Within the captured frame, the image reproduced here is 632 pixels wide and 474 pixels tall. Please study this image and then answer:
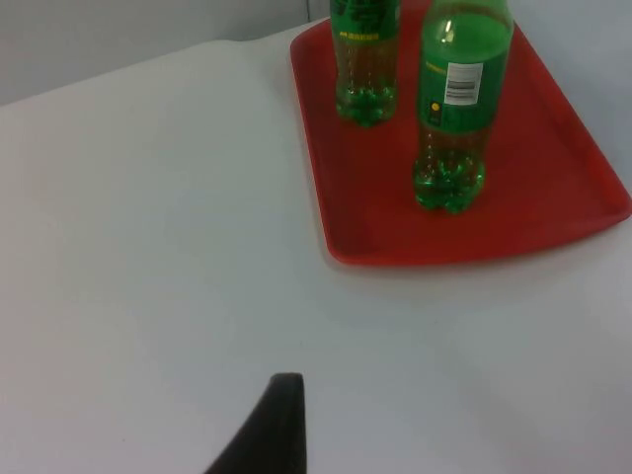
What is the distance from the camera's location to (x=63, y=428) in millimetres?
429

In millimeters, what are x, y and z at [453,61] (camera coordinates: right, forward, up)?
(91, 414, 126)

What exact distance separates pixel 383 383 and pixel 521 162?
10.23 inches

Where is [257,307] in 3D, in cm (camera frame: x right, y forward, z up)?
(-5.0, 48.2, -4.8)

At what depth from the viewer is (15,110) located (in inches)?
26.78

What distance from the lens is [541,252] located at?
496 millimetres

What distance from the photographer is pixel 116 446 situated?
1.370 ft

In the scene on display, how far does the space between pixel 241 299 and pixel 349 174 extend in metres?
0.17

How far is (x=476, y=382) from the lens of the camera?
427mm

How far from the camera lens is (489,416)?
1.347 ft

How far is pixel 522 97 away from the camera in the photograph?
2.042ft

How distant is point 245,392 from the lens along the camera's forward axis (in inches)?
17.14

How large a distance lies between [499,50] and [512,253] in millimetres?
157

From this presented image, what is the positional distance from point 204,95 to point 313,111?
13.1 centimetres

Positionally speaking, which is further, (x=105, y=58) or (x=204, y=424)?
(x=105, y=58)

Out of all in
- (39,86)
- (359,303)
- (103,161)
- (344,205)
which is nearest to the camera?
(359,303)

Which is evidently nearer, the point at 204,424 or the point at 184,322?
the point at 204,424

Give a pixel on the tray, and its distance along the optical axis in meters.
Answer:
(553, 148), 0.570 meters
